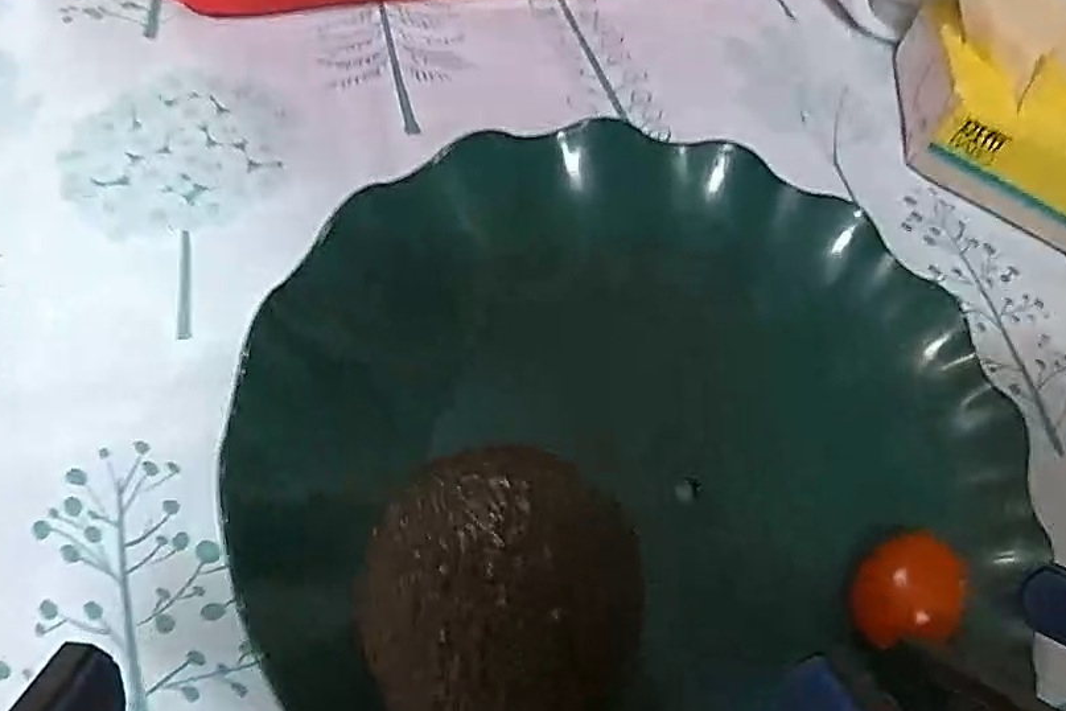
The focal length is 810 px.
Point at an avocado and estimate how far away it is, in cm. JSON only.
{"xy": [499, 588], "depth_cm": 14.6}
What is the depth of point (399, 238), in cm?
23.1
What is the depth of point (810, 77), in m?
0.333
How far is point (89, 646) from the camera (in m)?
0.102
